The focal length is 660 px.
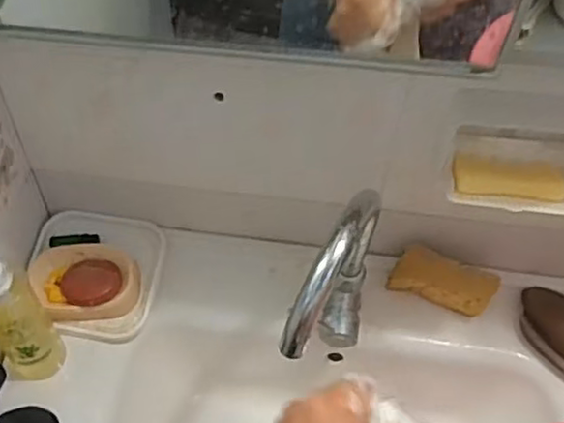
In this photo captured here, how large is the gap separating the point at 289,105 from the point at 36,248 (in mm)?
372

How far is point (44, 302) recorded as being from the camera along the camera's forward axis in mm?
743

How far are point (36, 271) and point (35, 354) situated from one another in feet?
0.41

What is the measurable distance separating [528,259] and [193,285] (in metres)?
0.43

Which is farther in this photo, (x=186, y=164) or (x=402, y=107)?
(x=186, y=164)

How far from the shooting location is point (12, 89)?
2.540ft

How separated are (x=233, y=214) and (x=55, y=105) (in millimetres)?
258

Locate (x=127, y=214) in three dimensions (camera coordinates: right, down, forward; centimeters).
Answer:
(-21.1, 0.5, 87.9)

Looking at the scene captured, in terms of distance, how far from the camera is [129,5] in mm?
1049

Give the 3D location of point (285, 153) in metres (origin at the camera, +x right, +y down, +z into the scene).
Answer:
(0.002, -0.064, 0.763)

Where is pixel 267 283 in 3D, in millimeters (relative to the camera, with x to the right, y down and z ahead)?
(-21, 97, 876)

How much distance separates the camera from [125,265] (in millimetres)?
781

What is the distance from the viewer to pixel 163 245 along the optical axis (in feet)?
2.72

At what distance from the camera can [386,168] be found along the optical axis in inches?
28.45

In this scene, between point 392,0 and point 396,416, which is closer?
point 396,416

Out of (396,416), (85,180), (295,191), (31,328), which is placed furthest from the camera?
(85,180)

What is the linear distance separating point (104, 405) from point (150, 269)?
176 mm

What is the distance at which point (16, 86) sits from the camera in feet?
2.54

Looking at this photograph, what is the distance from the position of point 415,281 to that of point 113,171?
407 millimetres

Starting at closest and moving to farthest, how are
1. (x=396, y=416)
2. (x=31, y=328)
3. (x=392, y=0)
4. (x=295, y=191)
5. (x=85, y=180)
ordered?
(x=396, y=416) → (x=31, y=328) → (x=392, y=0) → (x=295, y=191) → (x=85, y=180)

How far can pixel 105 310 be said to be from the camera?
30.16 inches

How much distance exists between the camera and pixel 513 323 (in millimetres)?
803
